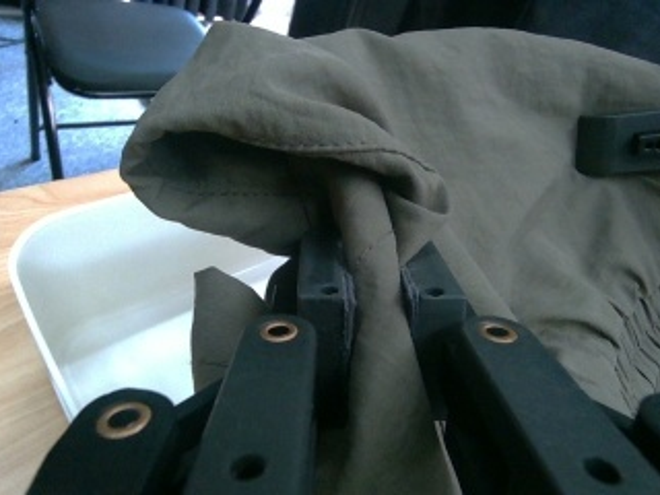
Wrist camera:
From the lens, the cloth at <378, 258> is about 87mm away.
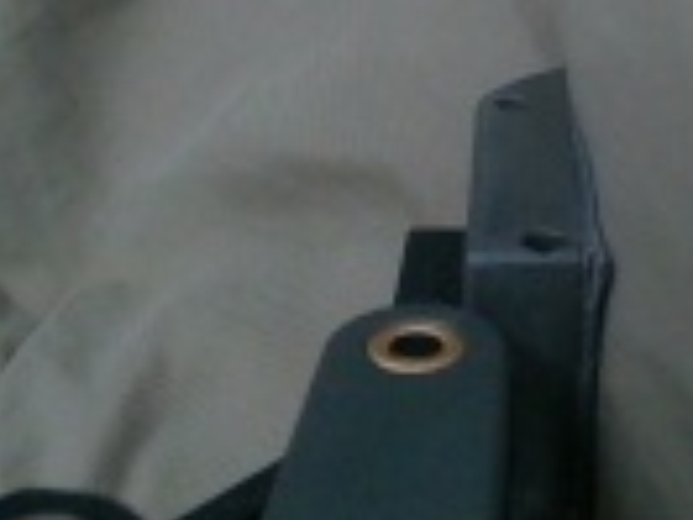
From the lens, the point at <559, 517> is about 82mm away.
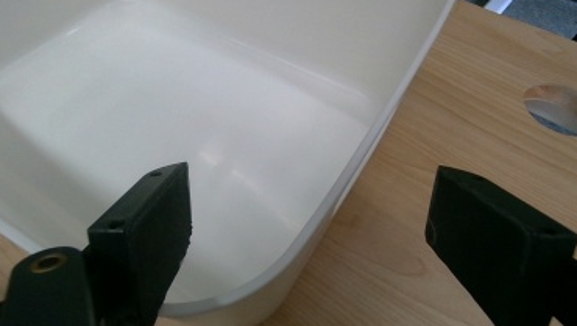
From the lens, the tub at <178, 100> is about 241mm away.
